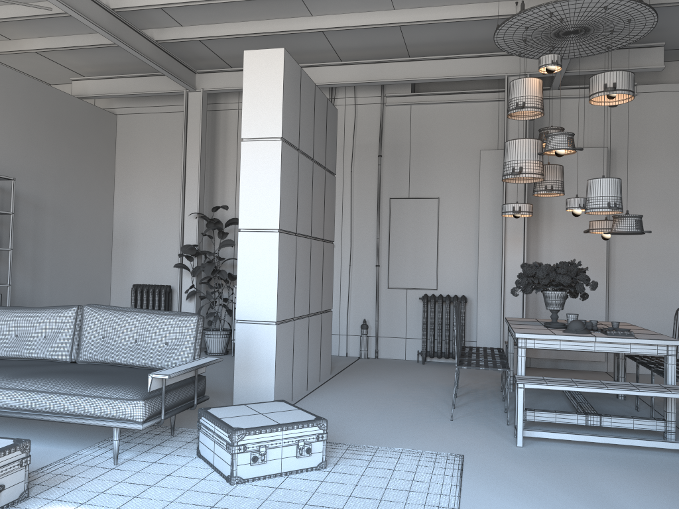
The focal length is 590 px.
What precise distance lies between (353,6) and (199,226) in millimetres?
3765

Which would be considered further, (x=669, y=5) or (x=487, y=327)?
(x=487, y=327)

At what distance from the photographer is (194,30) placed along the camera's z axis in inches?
293

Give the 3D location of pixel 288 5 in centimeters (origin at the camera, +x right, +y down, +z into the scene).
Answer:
(-60, -289, 682)

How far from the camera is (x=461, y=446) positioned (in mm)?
4307

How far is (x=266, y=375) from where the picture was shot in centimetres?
519

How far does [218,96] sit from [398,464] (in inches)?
280

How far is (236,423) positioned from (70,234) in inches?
245

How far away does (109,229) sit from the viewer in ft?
31.5

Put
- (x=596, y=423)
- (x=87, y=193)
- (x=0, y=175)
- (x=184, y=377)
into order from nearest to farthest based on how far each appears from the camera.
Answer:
1. (x=184, y=377)
2. (x=596, y=423)
3. (x=0, y=175)
4. (x=87, y=193)

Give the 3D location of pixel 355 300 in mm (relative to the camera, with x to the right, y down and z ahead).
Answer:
(231, 683, 8720)

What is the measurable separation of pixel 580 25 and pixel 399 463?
441cm

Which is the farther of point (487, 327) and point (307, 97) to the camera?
point (487, 327)

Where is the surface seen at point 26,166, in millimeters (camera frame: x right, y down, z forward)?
(-4167, -1171, 7837)

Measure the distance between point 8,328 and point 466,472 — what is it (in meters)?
3.62

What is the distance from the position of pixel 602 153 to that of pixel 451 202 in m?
2.08

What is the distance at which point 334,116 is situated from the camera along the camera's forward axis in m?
7.09

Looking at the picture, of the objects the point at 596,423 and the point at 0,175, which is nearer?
the point at 596,423

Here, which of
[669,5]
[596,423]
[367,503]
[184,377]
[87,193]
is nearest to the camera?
[367,503]

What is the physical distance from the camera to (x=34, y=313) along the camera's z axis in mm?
4621

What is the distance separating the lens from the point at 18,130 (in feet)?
25.2

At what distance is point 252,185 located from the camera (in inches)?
208

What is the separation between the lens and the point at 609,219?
7.95 m
